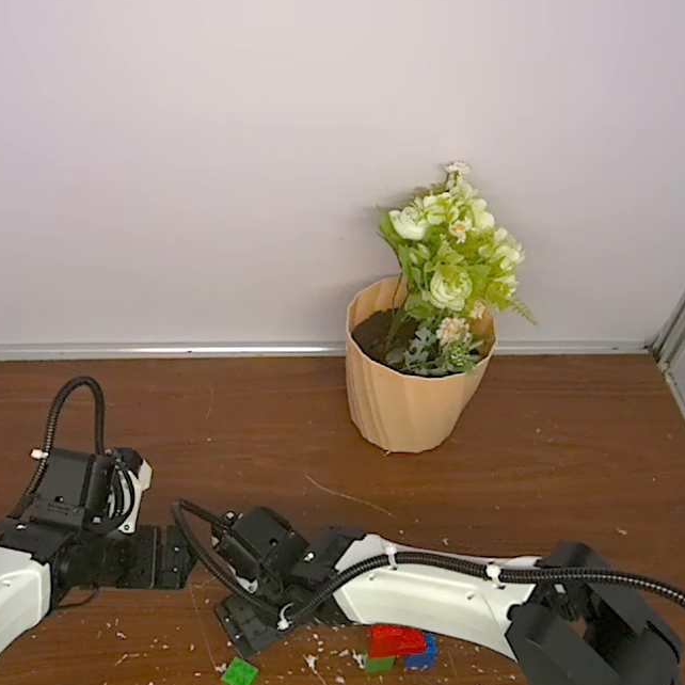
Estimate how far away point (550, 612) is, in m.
0.547
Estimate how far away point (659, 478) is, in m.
1.083
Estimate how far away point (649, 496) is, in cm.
105.8
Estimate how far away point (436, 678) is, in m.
0.895
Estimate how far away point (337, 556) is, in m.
0.669
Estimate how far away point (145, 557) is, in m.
0.795
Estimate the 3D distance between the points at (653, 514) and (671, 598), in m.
0.666
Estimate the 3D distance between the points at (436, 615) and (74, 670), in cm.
50.5
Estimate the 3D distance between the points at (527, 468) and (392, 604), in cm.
55.3
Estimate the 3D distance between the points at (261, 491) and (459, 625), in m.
0.524
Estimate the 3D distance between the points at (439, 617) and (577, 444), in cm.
64.8
